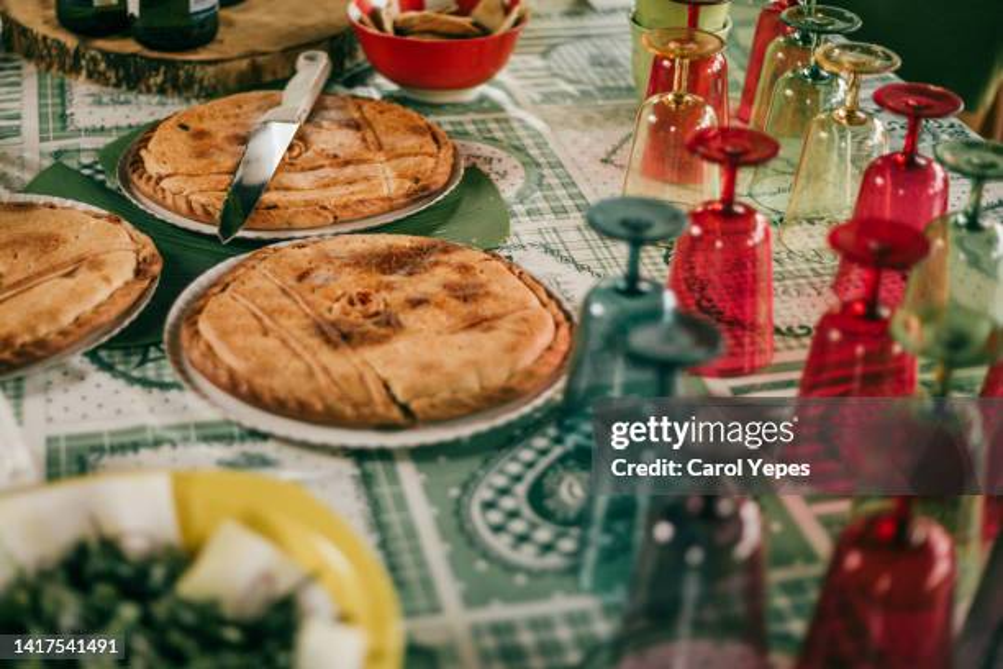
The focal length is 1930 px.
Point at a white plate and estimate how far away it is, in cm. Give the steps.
Position in the image: (318, 428)
Endpoints: (167, 356), (544, 405)
Span in the image = √((544 − 167)² + (405 − 356)²) = 380 px
Actual span ≈ 26.0 cm
Distance from the camera = focal length × actual span / span in the image = 1930 × 26.0 / 380 = 132.1 cm
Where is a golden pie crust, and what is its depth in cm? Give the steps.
Position in the image: (377, 330)
Endpoints: (184, 330), (571, 330)
Span in the image = 571 − 184 = 387 px
Actual span ≈ 27.9 cm
Distance from the camera = focal length × actual span / span in the image = 1930 × 27.9 / 387 = 139.1 cm
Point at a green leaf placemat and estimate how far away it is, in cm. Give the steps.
Position in the image: (207, 251)
Endpoints: (30, 192), (505, 222)
Span in the image = √((505 − 30)² + (222 − 192)²) = 476 px
Actual span ≈ 39.5 cm
Distance from the camera = focal length × actual span / span in the image = 1930 × 39.5 / 476 = 160.2 cm
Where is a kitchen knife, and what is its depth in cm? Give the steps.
Position in the image: (272, 141)
Endpoints: (220, 238), (322, 51)
Span in the image = √((322 − 220)² + (238 − 51)²) = 213 px
Actual span ≈ 18.1 cm
Distance from the camera = focal length × actual span / span in the image = 1930 × 18.1 / 213 = 164.0 cm
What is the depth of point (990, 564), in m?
1.24
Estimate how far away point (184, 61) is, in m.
1.86
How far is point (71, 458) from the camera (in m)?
1.32
